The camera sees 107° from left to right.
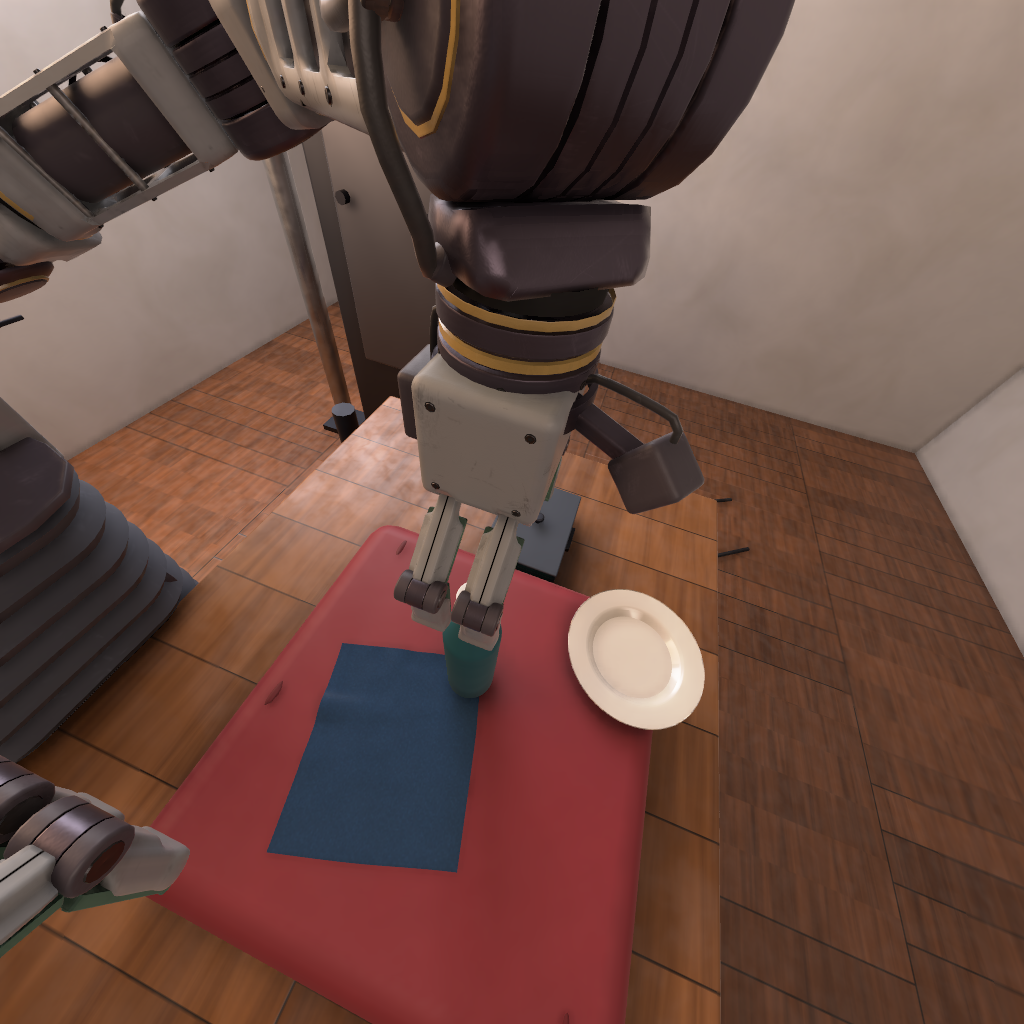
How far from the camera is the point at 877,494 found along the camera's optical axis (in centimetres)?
212.6

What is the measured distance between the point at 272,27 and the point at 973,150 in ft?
8.880

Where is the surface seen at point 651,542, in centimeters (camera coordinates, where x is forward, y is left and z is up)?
(73.1, -26.9, -5.9)

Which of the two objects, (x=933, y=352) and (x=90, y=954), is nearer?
(x=90, y=954)

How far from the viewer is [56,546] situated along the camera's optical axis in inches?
15.34

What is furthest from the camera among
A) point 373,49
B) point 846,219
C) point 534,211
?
point 846,219

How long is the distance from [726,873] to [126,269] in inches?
121.12

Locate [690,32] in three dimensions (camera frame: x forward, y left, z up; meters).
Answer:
(0.072, -0.034, 0.092)

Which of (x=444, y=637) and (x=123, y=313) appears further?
(x=123, y=313)

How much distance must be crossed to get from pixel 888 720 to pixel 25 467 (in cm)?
221.9

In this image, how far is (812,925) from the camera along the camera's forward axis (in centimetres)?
99.0

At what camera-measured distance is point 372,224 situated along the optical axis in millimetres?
1191

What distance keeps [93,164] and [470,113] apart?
0.491 metres

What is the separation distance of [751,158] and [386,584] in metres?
2.495

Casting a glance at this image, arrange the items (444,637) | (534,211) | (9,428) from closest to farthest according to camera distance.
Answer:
(534,211), (444,637), (9,428)

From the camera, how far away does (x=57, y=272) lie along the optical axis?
1434 mm

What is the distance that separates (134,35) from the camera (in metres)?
0.273

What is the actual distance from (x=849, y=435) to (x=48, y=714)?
3.489 metres

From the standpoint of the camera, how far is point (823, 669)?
4.716 feet

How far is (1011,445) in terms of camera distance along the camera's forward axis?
1.890 meters

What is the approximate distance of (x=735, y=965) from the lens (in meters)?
0.929

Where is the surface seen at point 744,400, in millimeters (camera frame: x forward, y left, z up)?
(2545, -1564, 750)

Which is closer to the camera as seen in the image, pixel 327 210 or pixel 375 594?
pixel 375 594
